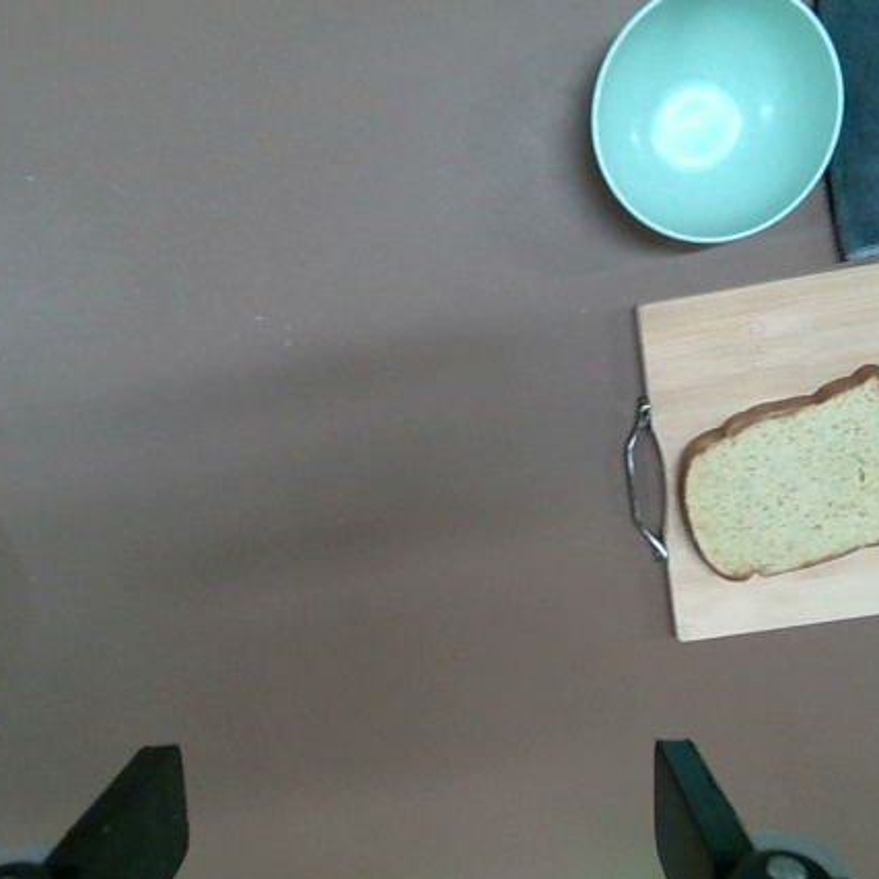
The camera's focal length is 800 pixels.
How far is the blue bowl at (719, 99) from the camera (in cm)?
42.7
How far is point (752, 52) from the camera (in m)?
0.441
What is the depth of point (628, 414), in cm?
52.6
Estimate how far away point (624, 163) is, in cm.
45.9
